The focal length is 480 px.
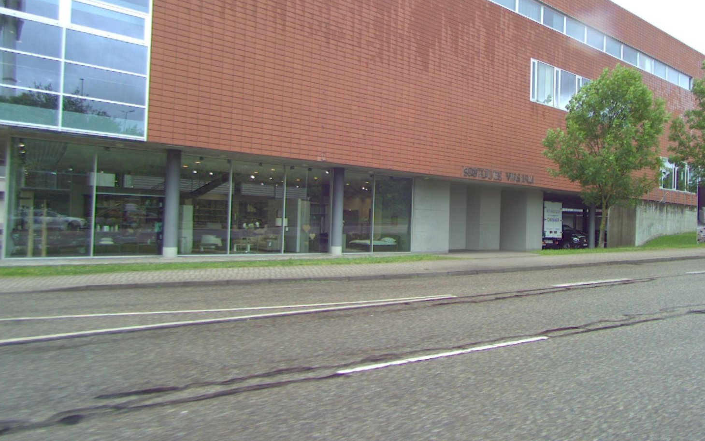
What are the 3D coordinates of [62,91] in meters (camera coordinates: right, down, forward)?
(-9.12, -3.91, 15.46)

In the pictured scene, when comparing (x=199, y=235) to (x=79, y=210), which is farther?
(x=79, y=210)

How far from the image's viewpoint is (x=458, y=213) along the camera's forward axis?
28319mm

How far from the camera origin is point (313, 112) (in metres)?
20.3

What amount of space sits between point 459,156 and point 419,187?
2.82 meters

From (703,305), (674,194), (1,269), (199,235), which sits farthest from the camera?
(674,194)

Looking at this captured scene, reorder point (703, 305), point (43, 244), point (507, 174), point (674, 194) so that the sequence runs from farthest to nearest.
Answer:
point (674, 194) → point (507, 174) → point (43, 244) → point (703, 305)

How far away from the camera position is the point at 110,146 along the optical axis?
19608 mm

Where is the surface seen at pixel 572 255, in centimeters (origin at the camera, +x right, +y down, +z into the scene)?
(811, 123, 1716)

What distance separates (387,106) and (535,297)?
15.3m

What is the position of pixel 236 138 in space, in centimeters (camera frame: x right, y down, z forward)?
(-446, -304, 1853)

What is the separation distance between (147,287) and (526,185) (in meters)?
26.3

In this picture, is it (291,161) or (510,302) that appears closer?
(510,302)

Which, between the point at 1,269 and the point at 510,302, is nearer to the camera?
the point at 510,302

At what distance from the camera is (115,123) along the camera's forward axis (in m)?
17.2

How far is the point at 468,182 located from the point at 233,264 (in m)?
18.6

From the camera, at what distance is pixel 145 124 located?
1683 centimetres

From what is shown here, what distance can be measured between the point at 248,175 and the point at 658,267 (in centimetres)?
2459

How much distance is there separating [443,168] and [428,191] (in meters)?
2.44

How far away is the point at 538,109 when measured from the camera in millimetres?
29096

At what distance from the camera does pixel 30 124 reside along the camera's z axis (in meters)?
15.1

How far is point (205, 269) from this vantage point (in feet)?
42.1

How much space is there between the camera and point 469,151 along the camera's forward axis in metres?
25.7
